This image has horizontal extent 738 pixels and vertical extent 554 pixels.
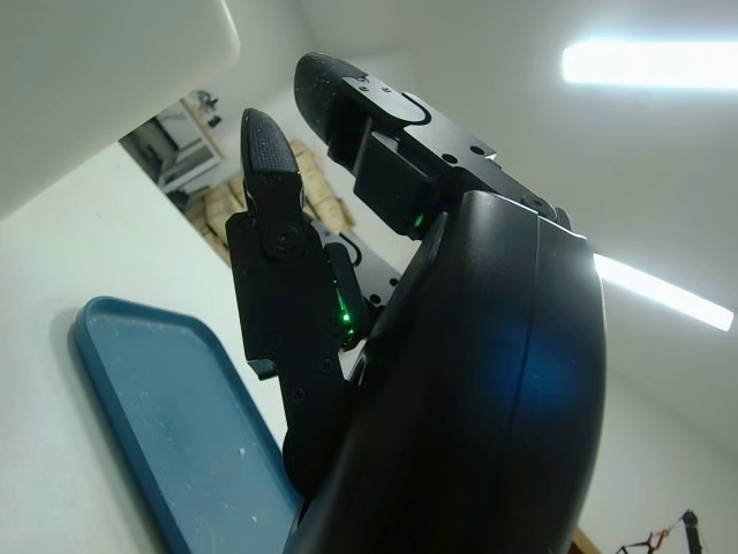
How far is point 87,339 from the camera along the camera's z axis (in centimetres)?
17.8
